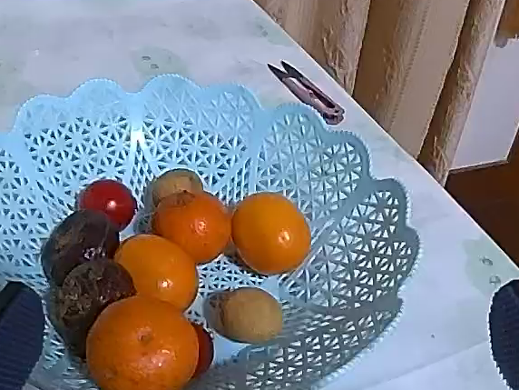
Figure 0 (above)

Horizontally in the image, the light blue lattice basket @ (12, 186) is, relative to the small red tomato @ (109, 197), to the left.
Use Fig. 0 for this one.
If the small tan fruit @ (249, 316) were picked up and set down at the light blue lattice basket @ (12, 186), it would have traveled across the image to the left.
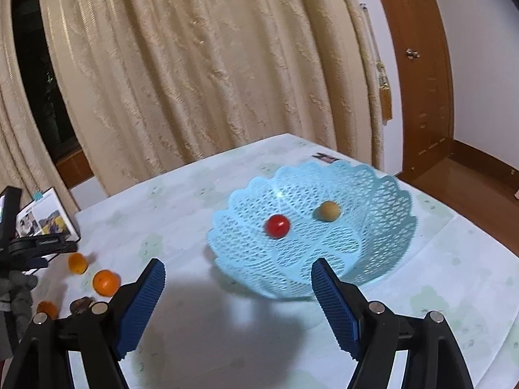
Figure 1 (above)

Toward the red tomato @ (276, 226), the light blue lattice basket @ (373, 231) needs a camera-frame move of 10.5 cm to the left, 0.4 cm up and 4.6 cm forward.
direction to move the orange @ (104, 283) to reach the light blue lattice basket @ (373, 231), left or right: right
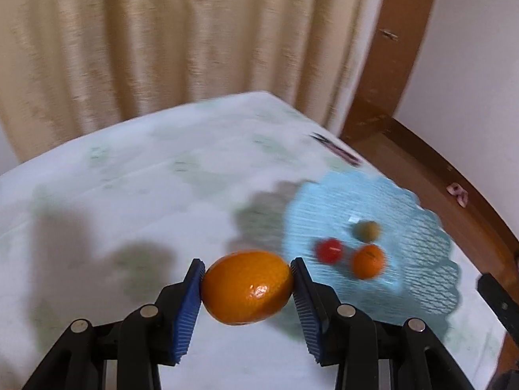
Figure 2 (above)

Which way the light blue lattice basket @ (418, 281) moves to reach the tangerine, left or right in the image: left.
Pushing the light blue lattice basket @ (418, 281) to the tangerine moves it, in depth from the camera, closer
